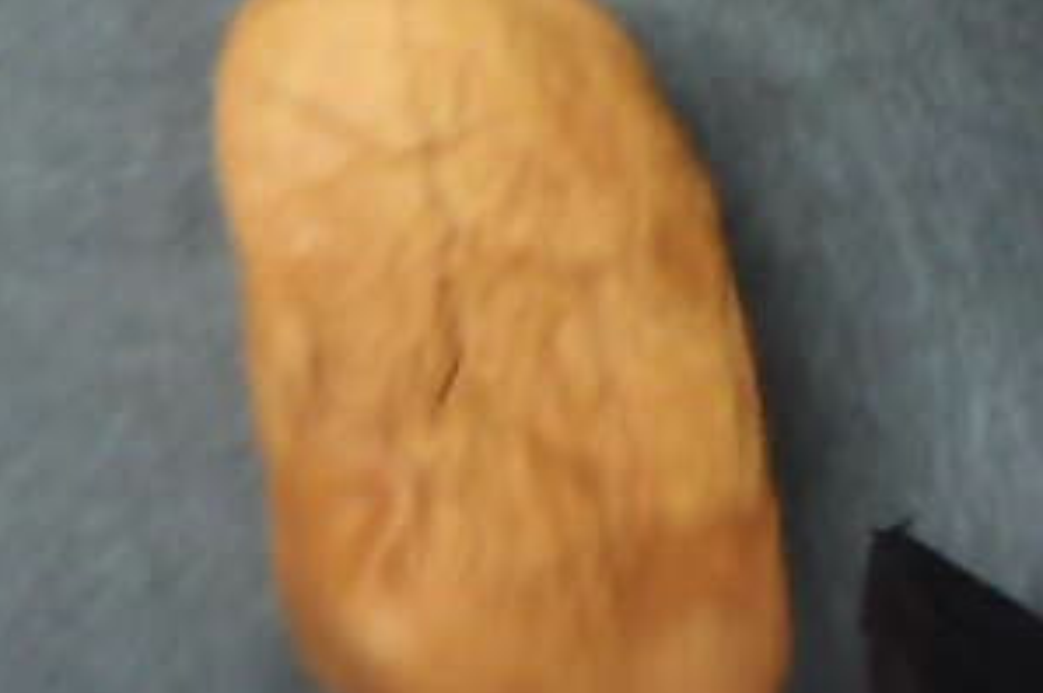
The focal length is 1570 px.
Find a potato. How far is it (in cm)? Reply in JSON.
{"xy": [495, 362], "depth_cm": 14.6}
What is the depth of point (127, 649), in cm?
18.3
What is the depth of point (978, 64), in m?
0.19
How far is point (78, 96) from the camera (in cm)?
19.5
